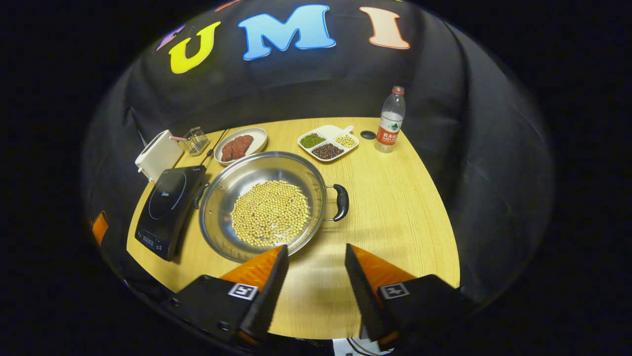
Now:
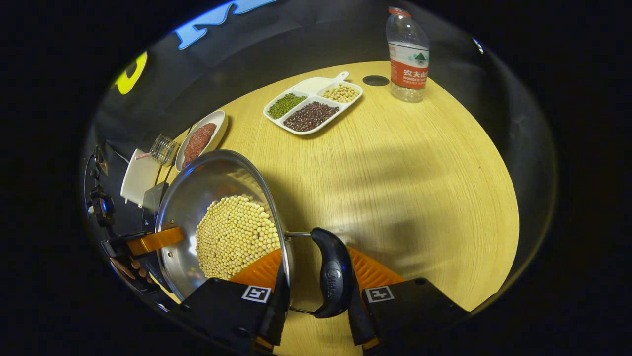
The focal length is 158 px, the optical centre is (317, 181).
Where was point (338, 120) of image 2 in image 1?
[342, 157]
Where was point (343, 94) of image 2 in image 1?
[347, 142]
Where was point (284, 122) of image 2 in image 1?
[312, 151]
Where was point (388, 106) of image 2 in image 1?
[370, 153]
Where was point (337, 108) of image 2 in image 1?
[343, 150]
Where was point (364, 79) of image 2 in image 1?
[361, 133]
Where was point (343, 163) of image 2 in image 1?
[341, 178]
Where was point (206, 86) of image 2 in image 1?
[250, 103]
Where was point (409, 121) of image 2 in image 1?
[379, 163]
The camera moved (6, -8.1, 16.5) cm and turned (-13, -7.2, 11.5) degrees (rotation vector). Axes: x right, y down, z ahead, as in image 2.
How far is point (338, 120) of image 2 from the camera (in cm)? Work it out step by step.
Same point in image 1: (342, 157)
Lens distortion: too large to triangulate
Depth by eye ~ 21.2 cm
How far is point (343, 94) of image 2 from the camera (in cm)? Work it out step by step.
Same point in image 1: (347, 142)
Lens distortion: too large to triangulate
Depth by eye ~ 22.2 cm
